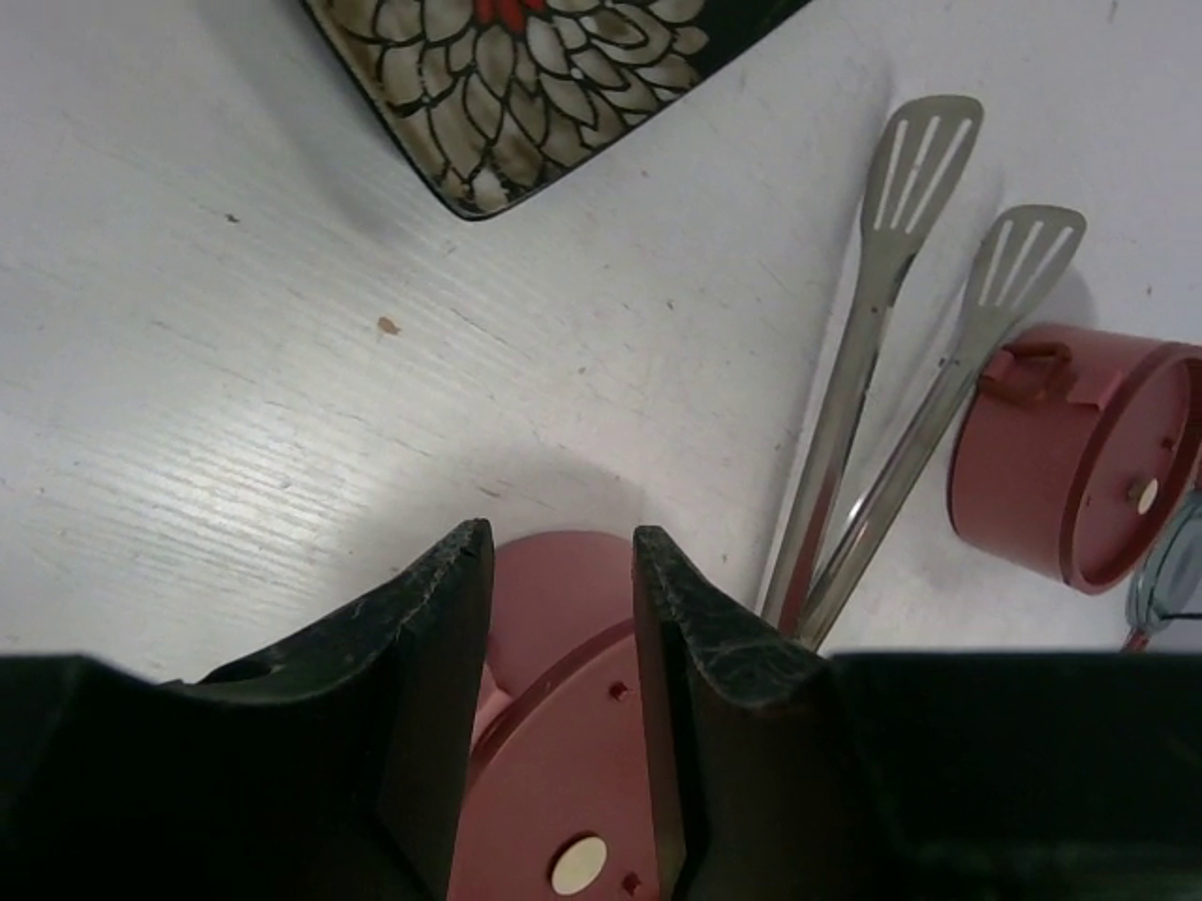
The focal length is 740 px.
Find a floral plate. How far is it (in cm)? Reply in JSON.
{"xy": [498, 94], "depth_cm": 19.9}
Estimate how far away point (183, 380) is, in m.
0.190
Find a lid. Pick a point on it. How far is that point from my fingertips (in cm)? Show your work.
Where the fingertips would meet: at (560, 540), depth: about 14.9 cm
Lid: at (1133, 479), depth: about 41.9 cm
Forward = object depth - fingertip depth = 41.9 - 14.9 = 27.0 cm
Right of the fingertips: about 31.9 cm
Down from the fingertips: about -0.4 cm
Straight-line distance = sqrt(forward^2 + right^2 + down^2) = sqrt(27.0^2 + 31.9^2 + (-0.4)^2) = 41.8 cm
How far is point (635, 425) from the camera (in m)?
0.280
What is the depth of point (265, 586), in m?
0.219
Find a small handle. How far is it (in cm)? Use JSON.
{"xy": [1058, 380], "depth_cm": 37.5}
